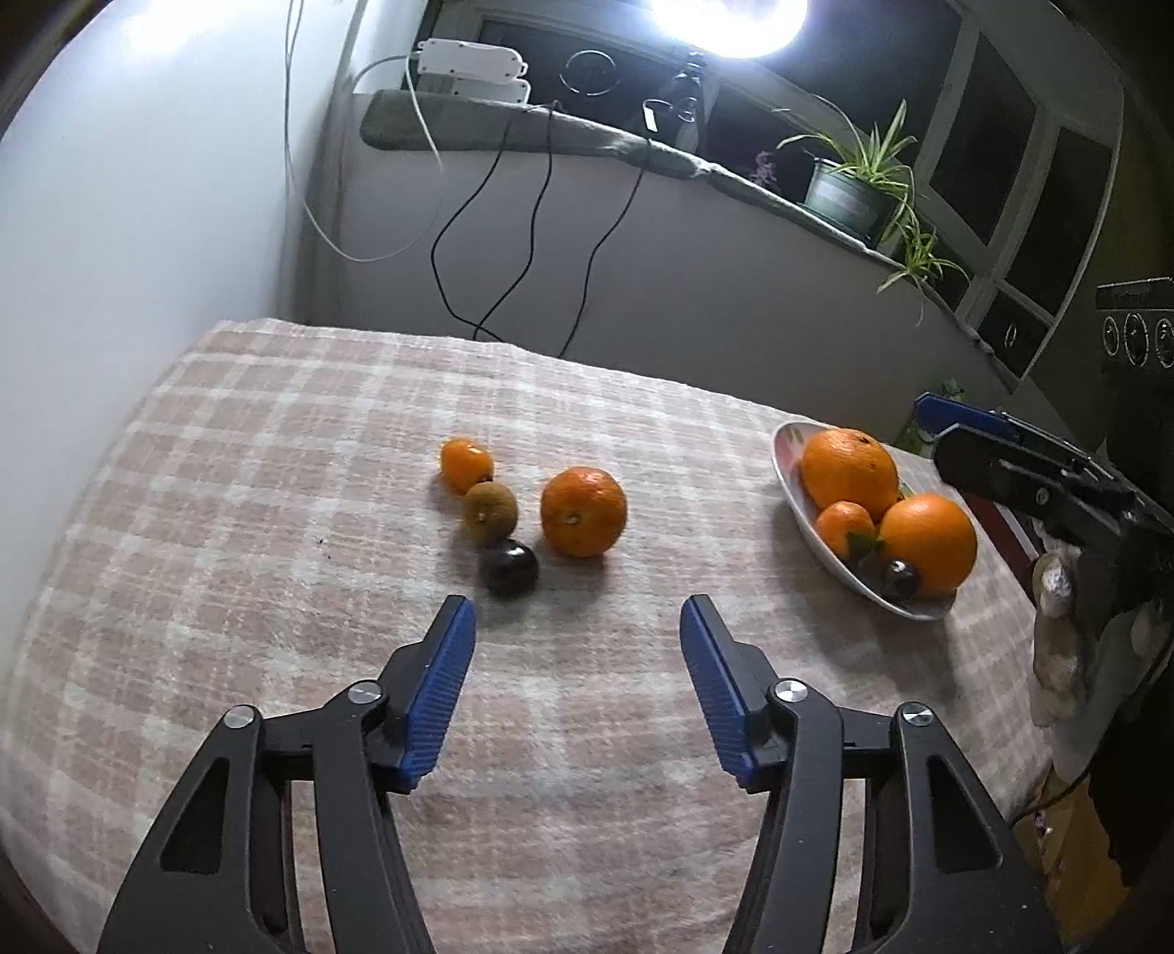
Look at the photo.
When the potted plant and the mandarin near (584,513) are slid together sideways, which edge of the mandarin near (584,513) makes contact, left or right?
right
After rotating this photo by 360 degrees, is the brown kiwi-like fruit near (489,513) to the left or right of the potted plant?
left
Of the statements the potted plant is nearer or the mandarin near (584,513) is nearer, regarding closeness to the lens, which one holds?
the mandarin is nearer
